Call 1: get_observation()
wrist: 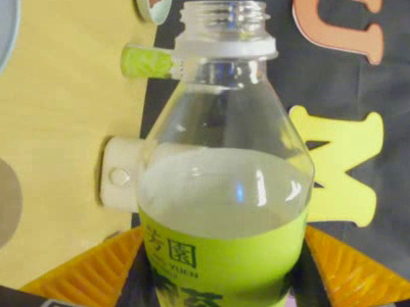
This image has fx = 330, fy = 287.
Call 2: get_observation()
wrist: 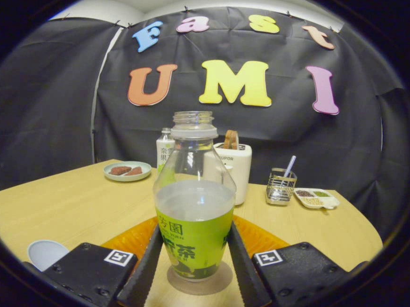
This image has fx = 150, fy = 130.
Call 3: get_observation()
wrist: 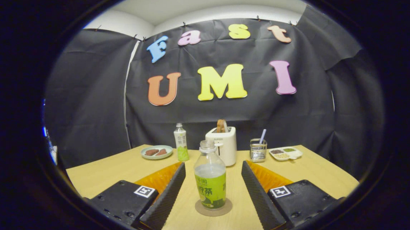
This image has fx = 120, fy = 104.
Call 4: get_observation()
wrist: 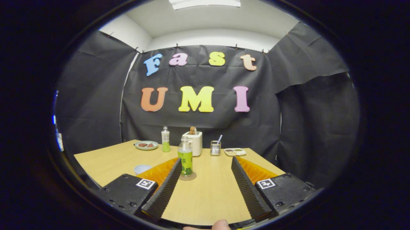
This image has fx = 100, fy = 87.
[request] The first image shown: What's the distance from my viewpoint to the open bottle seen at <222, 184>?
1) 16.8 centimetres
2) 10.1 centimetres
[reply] 2)
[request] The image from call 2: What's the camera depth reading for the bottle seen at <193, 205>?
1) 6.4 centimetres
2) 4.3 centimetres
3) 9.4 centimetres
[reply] 3)
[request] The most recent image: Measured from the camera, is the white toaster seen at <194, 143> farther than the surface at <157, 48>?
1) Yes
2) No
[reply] 2)
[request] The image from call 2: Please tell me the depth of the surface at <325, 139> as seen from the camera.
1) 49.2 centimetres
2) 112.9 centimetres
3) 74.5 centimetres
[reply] 1)
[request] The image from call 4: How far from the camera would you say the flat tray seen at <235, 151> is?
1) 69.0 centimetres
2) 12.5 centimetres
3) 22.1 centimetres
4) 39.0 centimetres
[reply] 1)
